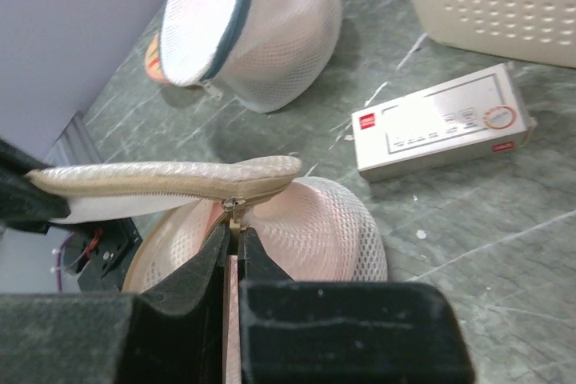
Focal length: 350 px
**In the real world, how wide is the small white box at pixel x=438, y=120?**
2.4 in

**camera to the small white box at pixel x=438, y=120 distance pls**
10.0 in

